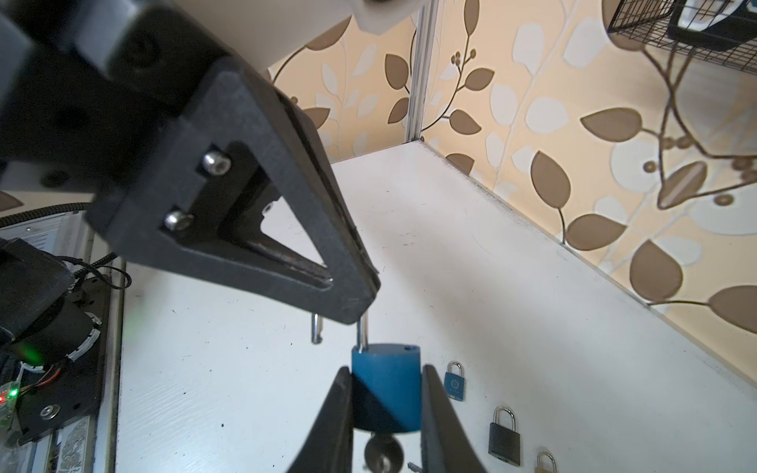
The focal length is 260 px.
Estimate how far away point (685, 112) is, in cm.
36.4
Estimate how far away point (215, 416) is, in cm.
30.1
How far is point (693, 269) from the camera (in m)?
0.406
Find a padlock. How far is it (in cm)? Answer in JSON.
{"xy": [503, 437], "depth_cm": 29.8}
